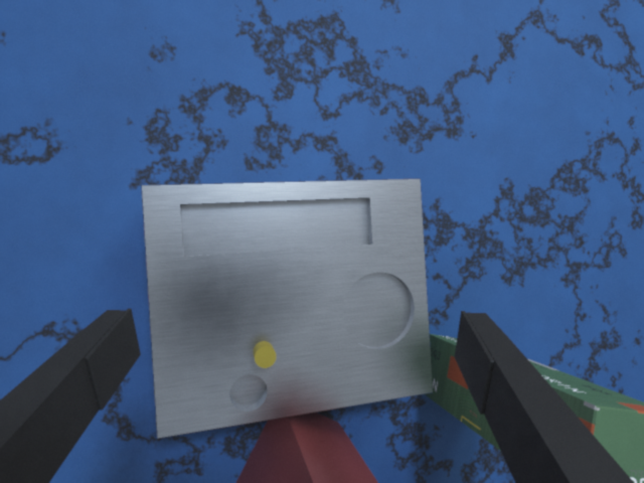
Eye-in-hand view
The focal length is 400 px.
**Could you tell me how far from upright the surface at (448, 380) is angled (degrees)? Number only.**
0

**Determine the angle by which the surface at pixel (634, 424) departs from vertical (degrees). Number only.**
90

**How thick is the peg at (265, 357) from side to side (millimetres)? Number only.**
13

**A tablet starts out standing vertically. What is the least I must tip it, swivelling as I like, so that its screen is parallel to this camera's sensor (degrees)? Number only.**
76

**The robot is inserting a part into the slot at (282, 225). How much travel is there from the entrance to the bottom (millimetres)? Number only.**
6

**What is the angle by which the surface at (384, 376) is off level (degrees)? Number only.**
0

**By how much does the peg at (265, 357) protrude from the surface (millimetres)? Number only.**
13

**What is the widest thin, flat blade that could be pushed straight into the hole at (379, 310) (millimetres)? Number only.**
51

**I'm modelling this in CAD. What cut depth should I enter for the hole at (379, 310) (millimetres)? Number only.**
6

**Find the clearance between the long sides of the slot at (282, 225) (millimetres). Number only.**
31

